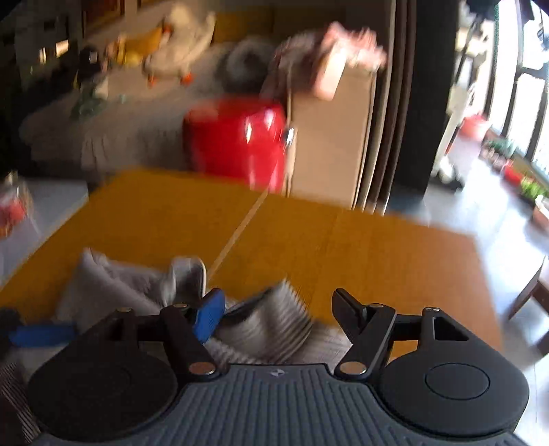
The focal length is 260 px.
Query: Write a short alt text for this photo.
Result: Gripper above dark cloth on a wooden table
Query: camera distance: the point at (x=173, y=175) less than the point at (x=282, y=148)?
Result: Yes.
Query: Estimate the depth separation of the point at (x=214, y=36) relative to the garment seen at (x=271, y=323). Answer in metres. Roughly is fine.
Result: 1.02 metres.
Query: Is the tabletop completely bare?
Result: No, there is dark, rumpled fabric on it.
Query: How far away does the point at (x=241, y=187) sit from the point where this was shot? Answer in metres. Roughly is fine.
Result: 0.31 metres.
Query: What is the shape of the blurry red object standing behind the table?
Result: Roughly cylindrical
